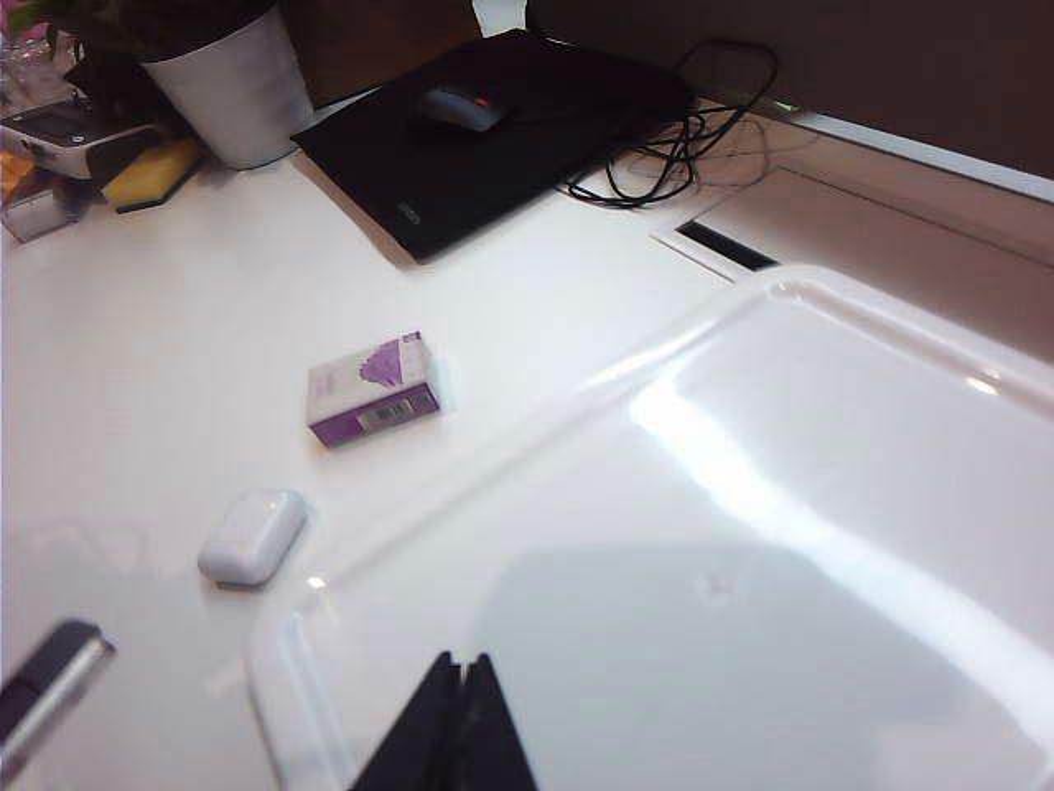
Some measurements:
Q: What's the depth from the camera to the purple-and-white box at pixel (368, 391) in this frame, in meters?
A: 0.439
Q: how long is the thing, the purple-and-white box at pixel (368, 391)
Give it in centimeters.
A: 7.5
